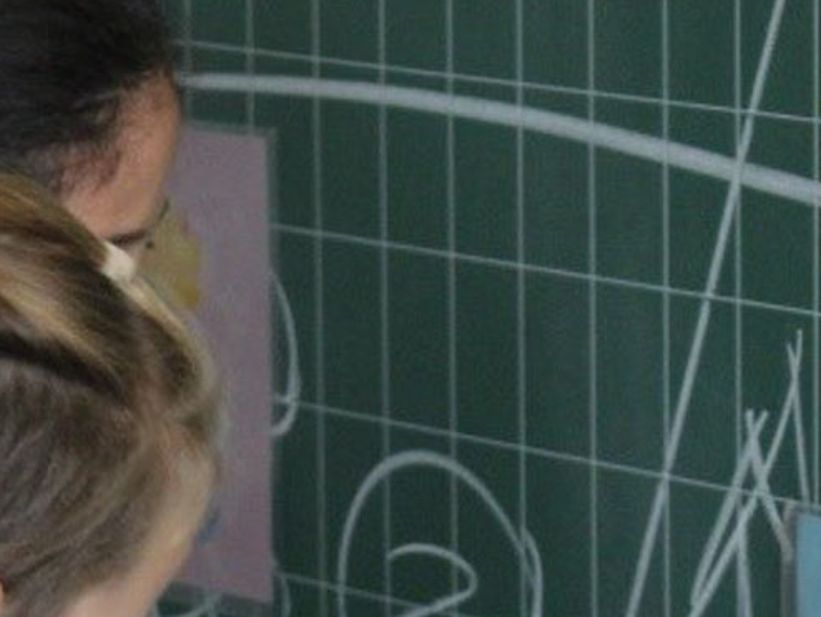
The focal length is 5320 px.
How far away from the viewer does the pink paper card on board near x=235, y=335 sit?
7.8 feet
